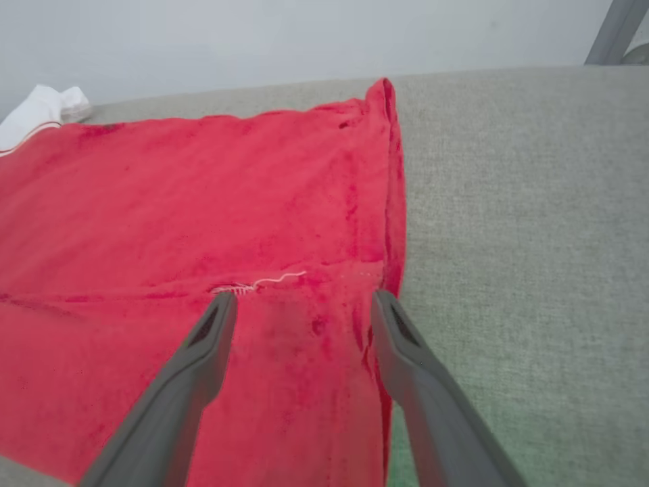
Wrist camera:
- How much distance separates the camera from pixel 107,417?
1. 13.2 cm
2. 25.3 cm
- 1
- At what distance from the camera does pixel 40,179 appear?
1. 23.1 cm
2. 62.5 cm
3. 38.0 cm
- 1
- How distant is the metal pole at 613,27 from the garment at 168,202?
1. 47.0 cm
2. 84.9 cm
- 1
